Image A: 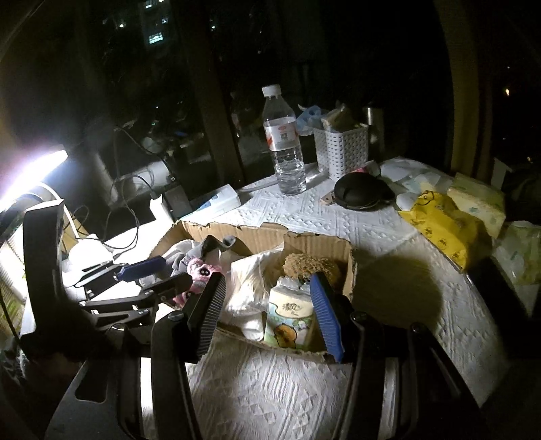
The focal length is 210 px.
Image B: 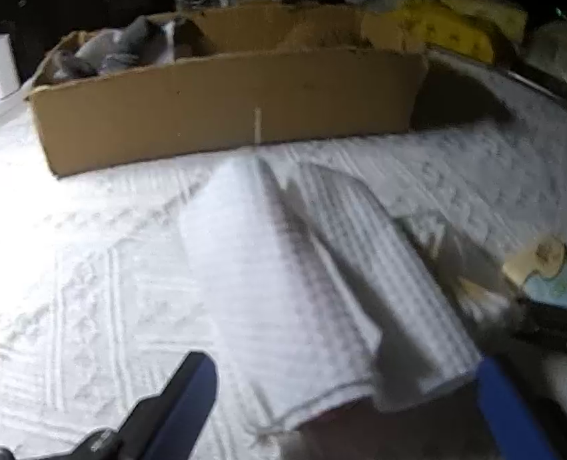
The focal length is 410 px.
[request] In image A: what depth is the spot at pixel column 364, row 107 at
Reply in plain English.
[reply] The spot at pixel column 364, row 107 sits about 0.408 m away.
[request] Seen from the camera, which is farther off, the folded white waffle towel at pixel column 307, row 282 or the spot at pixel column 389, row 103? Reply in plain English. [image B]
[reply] Farther: the spot at pixel column 389, row 103
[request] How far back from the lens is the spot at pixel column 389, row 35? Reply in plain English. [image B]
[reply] I'd say 0.296 m.
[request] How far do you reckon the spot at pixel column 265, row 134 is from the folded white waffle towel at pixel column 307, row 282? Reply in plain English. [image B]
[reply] That's roughly 0.165 m.
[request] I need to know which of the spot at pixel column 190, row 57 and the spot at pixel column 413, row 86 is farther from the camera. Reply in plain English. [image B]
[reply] Farther: the spot at pixel column 190, row 57
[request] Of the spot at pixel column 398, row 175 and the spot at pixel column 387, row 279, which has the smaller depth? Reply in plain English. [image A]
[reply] Closer: the spot at pixel column 387, row 279
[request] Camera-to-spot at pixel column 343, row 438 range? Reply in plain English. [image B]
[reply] Approximately 0.132 m.
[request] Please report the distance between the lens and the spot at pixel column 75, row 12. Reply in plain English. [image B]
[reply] 0.453 m, roughly.
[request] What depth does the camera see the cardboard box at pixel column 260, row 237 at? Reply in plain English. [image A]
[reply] 0.268 m from the camera.
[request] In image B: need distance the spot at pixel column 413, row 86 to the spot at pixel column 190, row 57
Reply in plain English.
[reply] About 0.183 m, straight-line.
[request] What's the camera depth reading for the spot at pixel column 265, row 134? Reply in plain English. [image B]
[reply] It's 0.267 m away.
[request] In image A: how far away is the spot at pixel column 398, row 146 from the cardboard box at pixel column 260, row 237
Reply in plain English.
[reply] 0.496 m or so.
